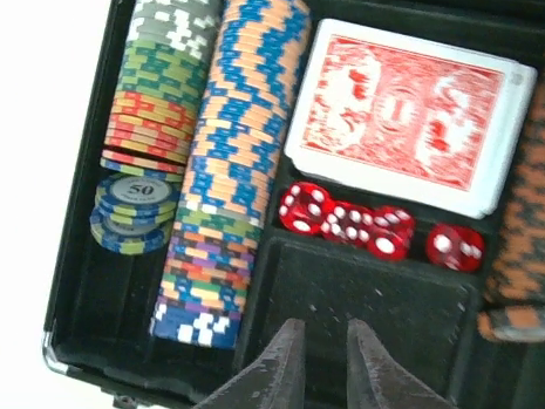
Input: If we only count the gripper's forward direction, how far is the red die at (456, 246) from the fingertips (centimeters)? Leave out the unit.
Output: 6.2
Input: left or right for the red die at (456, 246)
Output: right
